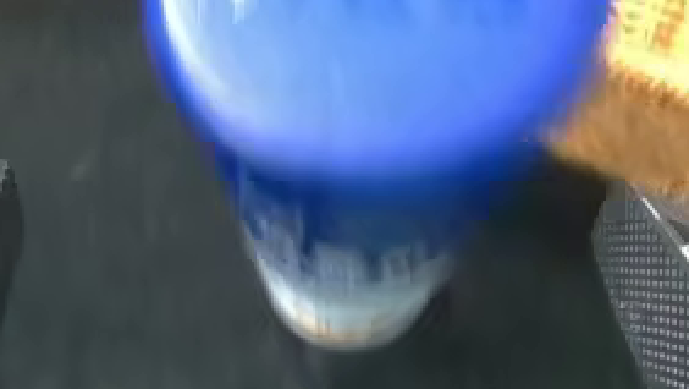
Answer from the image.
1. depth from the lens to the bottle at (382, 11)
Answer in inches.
The bottle at (382, 11) sits about 3.3 in away.
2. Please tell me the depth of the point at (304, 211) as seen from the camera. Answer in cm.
The depth is 9.5 cm.
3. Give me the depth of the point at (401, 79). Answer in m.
I'd say 0.082 m.
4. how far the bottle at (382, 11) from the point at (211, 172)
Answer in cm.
Estimated: 17.5 cm.
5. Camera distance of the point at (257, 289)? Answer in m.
Looks like 0.244 m.
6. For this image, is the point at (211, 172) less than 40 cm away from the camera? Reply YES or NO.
YES
